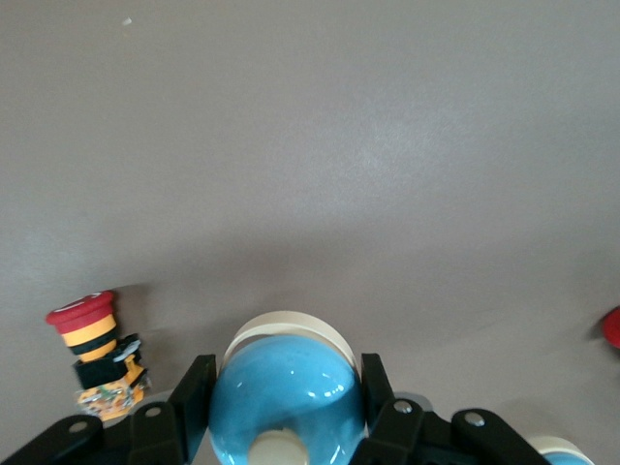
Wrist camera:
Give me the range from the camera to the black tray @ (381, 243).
I don't see a black tray.
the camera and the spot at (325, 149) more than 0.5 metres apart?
No.
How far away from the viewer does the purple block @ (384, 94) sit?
This photo doesn't show any purple block.
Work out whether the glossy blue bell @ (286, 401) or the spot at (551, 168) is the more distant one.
I think the spot at (551, 168).
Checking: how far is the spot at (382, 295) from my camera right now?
I'd say 0.257 metres.
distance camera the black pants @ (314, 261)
I can't see the black pants here.
